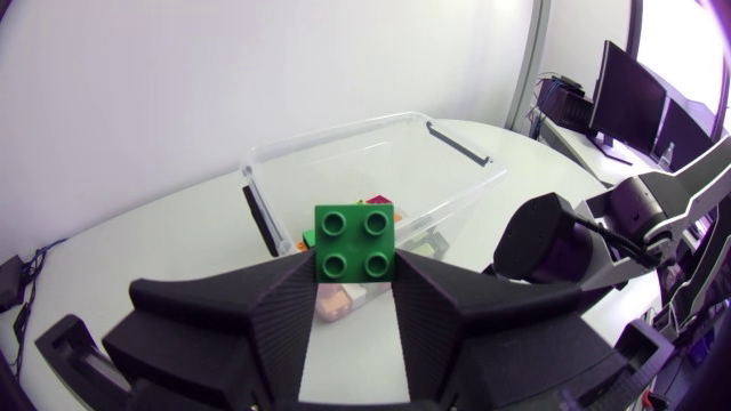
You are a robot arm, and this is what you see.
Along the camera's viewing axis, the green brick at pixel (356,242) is 10cm out.
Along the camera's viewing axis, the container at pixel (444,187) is 39cm out.
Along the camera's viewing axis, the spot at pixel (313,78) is 56cm out.
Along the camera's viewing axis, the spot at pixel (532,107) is 117cm out.
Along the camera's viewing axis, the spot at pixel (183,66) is 37cm out.
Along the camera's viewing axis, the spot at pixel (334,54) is 55cm out.
